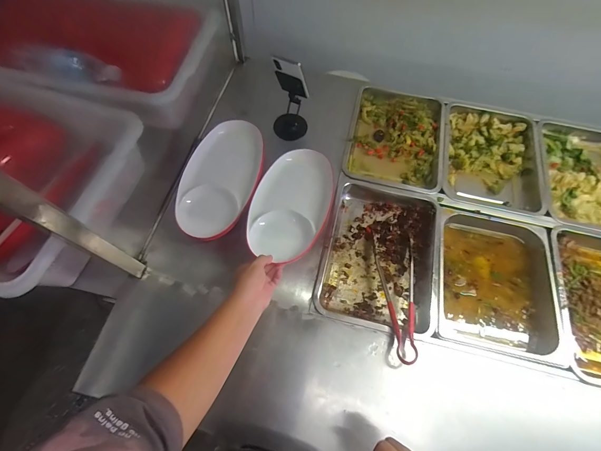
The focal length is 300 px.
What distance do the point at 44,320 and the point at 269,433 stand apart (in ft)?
4.239

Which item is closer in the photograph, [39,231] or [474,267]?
[39,231]

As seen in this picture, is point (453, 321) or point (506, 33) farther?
point (506, 33)

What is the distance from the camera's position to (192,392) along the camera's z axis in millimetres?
398

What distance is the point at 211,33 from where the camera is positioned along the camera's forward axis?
78.4 cm

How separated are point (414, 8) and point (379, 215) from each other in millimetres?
2292

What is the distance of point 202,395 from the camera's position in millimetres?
404

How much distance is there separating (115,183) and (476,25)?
2.641 m

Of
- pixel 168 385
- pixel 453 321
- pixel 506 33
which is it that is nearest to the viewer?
pixel 168 385

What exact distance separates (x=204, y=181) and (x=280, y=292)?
32.6 cm

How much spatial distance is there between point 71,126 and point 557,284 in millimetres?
1183

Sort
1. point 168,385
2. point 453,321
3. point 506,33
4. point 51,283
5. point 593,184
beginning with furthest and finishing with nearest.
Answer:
point 506,33 > point 593,184 > point 453,321 > point 51,283 > point 168,385

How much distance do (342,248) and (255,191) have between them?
25.3cm

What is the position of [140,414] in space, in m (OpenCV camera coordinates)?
(-0.186, 0.220, 0.345)

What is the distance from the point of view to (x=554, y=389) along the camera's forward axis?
592 millimetres

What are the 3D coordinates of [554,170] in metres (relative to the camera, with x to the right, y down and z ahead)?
(0.708, -0.153, 0.824)

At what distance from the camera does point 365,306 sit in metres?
0.678

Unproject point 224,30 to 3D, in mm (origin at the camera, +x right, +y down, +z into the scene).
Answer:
(-217, -560, 851)

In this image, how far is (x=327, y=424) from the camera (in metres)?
0.561

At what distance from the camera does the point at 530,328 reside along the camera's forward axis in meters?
0.674

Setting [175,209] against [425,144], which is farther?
[425,144]

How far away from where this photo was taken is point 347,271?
712 mm

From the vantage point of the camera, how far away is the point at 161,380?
38.3 centimetres
